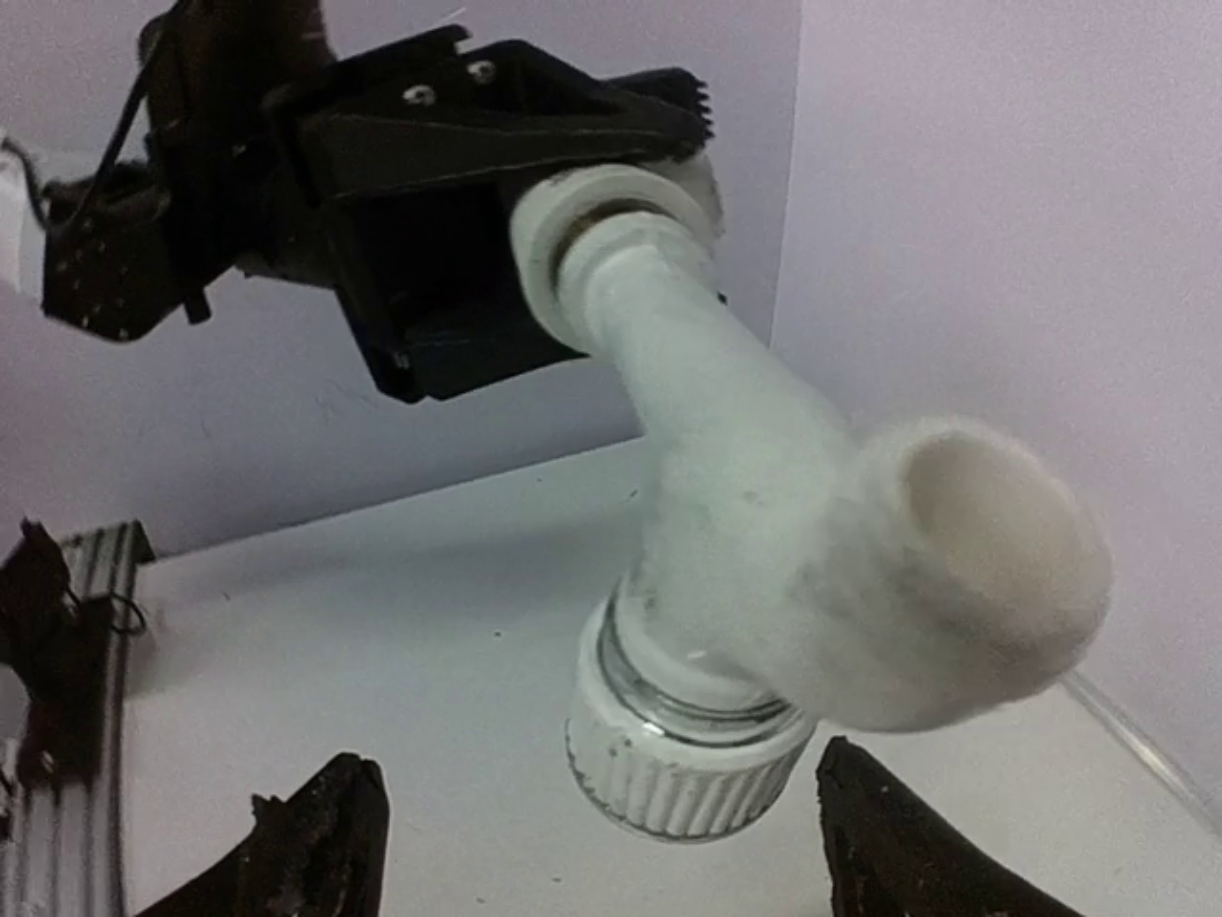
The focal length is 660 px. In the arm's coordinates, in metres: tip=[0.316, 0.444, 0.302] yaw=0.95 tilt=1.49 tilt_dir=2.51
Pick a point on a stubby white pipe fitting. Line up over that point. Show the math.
Stubby white pipe fitting: at (913, 577)
Where the gripper would land: (611, 788)
Offset right in the picture ≈ 0.016 m
Offset up in the picture ≈ -0.021 m, ignoring height (the point only appears above the landing spot because of the viewpoint)
Picture right, in the arm's axes = (cos(yaw), sin(yaw)) = (cos(0.95), sin(0.95)) = (0.582, 0.813)
Picture up, in the arm's axes = (-sin(yaw), cos(yaw)) = (-0.813, 0.582)
Move = offset right × picture right + offset up × picture up = 0.016 × (0.582, 0.813) + (-0.021) × (-0.813, 0.582) = (0.026, 0.001) m
New position = tip + move = (0.316, 0.444) + (0.026, 0.001) = (0.342, 0.445) m
Distance to move = √(0.026² + 0.001²) = 0.026 m
Lined up to begin with (within 0.02 m)? 0.026 ≥ 0.02, so no
